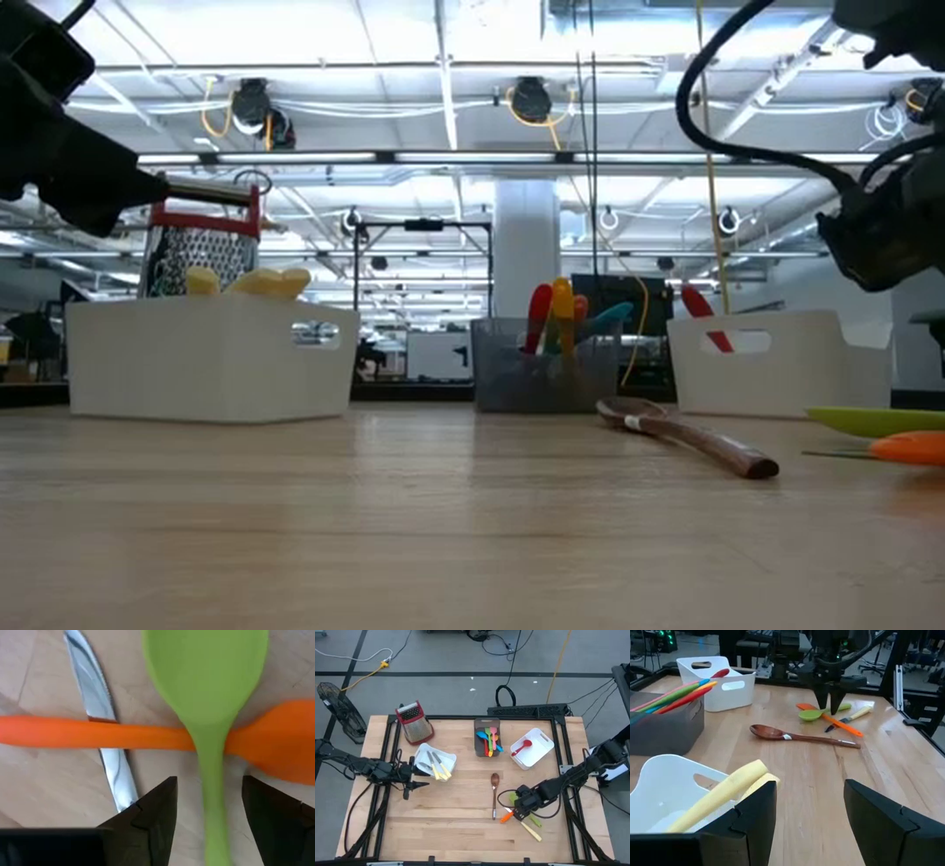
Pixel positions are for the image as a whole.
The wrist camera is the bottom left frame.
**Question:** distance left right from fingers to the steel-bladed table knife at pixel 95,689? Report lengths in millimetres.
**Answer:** left 48

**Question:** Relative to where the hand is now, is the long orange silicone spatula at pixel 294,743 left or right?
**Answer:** right

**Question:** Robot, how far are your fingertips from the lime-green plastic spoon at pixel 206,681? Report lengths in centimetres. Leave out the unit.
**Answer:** 5.4

